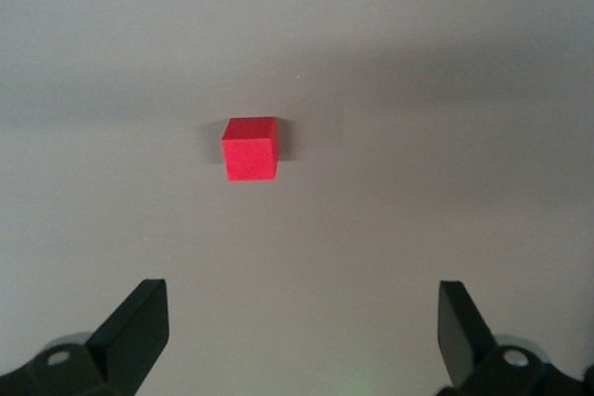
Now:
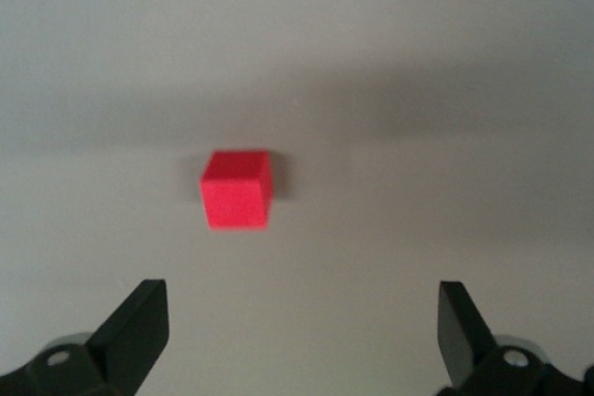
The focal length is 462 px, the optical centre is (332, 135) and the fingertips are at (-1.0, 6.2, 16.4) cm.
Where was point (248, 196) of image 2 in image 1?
[261, 153]
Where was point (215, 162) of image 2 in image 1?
[230, 126]
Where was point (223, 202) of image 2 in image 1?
[239, 157]
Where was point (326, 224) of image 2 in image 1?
[325, 180]
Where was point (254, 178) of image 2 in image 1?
[266, 138]
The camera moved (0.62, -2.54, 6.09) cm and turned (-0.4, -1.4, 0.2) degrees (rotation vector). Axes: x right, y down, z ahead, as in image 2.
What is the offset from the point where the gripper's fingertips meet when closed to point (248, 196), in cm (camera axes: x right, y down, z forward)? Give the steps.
Match in image 1: (261, 153)
Lens distortion: small
Corrected for the turn = (261, 153) rotated by (0.4, 1.4, -0.2) degrees = (273, 150)
Shift in y = 150 - 196 = -46 px
Pixels from centre = 150 - 135 = 15 px
Depth = (focal length * move down - pixels from centre * move ahead) / shift = (462 * (-2.54) - 15 * 6.09) / (-46) = (-1173.48 - 91.35) / (-46) = -1264.83 / (-46) = 27.5 cm
Right of the camera = (x - centre x) * depth / focal length = (248 - 332) * 27.5 / 462 = -5.0 cm
Down from the camera = (y - centre y) * depth / focal length = (196 - 135) * 27.5 / 462 = 3.6 cm
Offset = (right, down, depth) - fingertips = (-5.0, 3.6, 27.5) - (-1.0, 6.2, 16.4) = (-4.0, -2.6, 11.1) cm
Would closing now pinch that exact spot? no
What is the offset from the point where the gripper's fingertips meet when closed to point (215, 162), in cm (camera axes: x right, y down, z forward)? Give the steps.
Match in image 1: (230, 126)
Lens distortion: small
Corrected for the turn = (230, 126) rotated by (0.4, 1.4, -0.2) degrees = (242, 123)
Shift in y = 123 - 162 = -39 px
Pixels from centre = 123 - 135 = -12 px
Depth = (focal length * move down - pixels from centre * move ahead) / shift = (462 * (-2.54) - (-12) * 6.09) / (-39) = (-1173.48 - (-73.08)) / (-39) = -1100.4 / (-39) = 28.2 cm
Right of the camera = (x - centre x) * depth / focal length = (215 - 332) * 28.2 / 462 = -7.1 cm
Down from the camera = (y - centre y) * depth / focal length = (162 - 135) * 28.2 / 462 = 1.6 cm
Offset = (right, down, depth) - fingertips = (-7.1, 1.6, 28.2) - (-1.0, 6.2, 16.4) = (-6.1, -4.6, 11.8) cm
Would closing now pinch that exact spot? no
